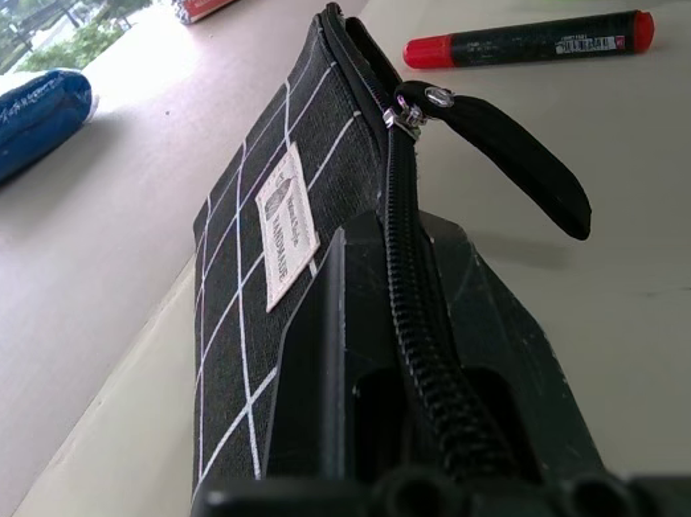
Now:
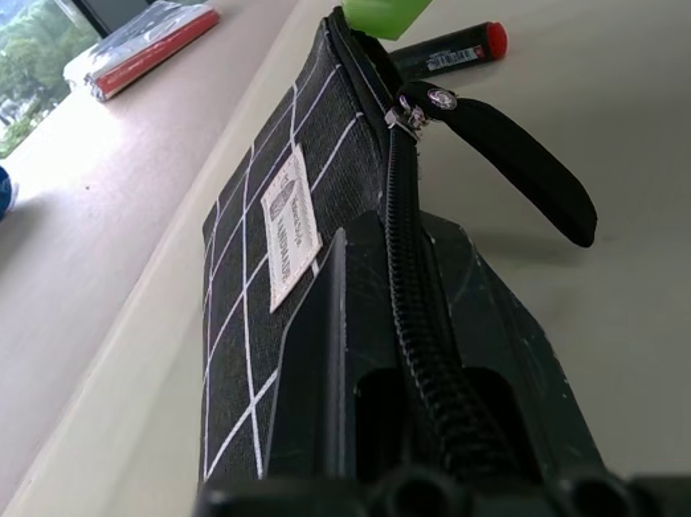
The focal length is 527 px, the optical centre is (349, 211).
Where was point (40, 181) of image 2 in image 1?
[117, 97]
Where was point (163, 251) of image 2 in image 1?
hidden
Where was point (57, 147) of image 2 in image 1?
[136, 64]
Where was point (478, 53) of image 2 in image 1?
[618, 44]
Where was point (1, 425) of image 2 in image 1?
[76, 338]
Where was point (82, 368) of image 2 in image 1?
[158, 299]
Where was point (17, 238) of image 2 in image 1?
[94, 151]
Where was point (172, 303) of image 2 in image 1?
hidden
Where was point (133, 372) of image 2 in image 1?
hidden
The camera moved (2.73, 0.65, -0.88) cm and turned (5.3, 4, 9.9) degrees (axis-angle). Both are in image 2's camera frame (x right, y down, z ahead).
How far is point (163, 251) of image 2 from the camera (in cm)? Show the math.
In image 1: hidden, so can't triangulate
Depth by eye ≈ 27.4 cm
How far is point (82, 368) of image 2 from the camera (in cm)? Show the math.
In image 1: (158, 299)
Lens distortion: small
Corrected for the turn = (158, 299) rotated by (-5.3, -4, -9.9) degrees = (134, 390)
Shift in x = 134 − 82 = 52 px
Pixels from centre = 134 − 349 = -215 px
Depth = (focal length × move right − pixels from centre × move ahead) ÷ shift = (527 × 2.73 − (-215) × (-0.88)) ÷ 52 = (1438.71 − 189.2) ÷ 52 = 1249.51 ÷ 52 = 24.0 cm
